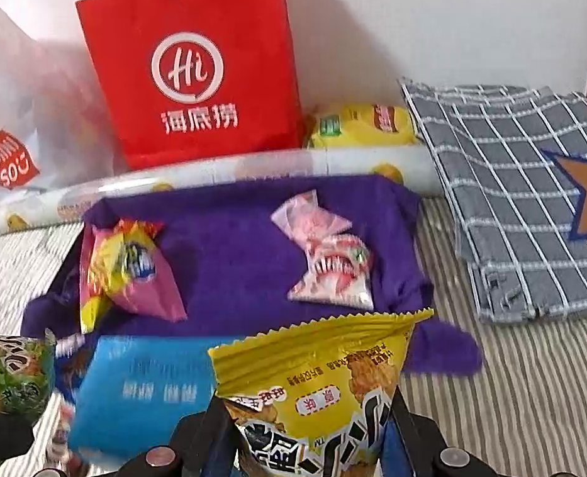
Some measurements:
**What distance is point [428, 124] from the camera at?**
36.2 cm.

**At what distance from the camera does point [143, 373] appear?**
21.3 cm.

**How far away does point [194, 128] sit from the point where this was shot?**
43.7 cm.

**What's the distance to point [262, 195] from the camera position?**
40.6 cm.

